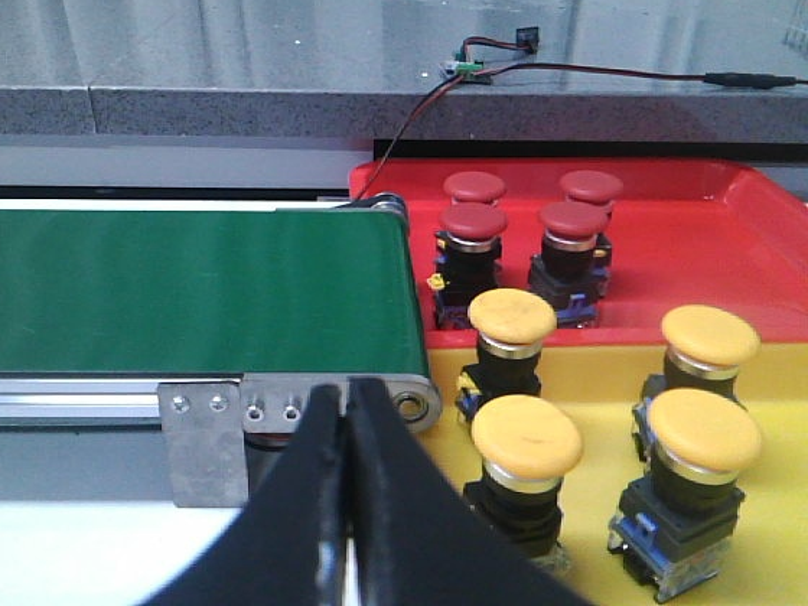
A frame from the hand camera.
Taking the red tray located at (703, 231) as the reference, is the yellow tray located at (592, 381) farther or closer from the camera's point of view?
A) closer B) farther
A

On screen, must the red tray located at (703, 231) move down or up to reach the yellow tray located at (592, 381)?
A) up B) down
B

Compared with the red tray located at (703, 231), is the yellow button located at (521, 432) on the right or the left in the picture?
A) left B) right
A

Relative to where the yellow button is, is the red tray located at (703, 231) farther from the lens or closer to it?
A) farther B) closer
A

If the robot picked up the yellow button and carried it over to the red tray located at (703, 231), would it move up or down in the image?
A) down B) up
B

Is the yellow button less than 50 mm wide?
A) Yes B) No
A

